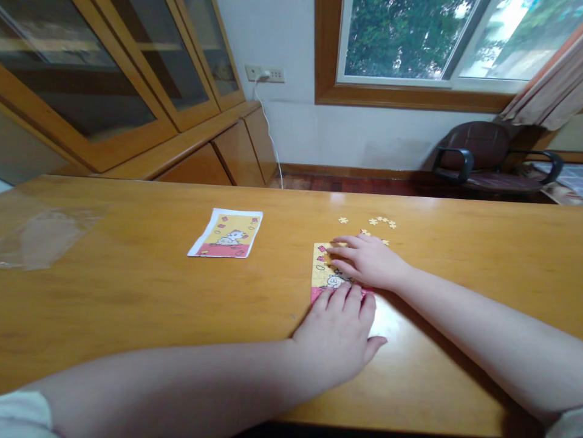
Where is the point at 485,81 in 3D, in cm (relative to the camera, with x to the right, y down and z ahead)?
(120.6, -114.9, 99.1)

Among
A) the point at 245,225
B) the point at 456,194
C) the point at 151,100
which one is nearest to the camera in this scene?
the point at 245,225

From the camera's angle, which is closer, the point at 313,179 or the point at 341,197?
the point at 341,197

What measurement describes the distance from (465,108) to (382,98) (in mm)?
600

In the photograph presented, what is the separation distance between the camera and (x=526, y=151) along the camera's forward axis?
3.682ft

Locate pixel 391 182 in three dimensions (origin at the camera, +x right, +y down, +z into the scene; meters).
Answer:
(0.985, -0.484, 1.731)

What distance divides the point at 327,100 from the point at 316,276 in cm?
156.6

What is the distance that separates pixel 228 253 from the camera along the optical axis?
38.2 centimetres

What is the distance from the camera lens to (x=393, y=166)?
1571 mm

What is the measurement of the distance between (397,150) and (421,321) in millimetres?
1686

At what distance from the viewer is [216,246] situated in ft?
1.31

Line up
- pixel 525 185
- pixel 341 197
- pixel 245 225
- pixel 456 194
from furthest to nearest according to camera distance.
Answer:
pixel 456 194 > pixel 525 185 > pixel 341 197 > pixel 245 225

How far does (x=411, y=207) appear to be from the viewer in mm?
435

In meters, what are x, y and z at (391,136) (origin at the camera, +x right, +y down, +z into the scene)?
(0.788, -0.873, 1.389)

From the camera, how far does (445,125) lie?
4.096 ft

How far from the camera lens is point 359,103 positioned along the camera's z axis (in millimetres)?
1251

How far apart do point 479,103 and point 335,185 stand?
48.99 inches

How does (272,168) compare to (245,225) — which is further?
(272,168)

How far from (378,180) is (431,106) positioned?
0.82 m

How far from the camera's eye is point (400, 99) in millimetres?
1183

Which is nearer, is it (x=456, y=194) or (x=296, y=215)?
(x=296, y=215)

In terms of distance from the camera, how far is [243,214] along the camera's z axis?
457 millimetres

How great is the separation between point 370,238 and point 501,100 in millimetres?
1807
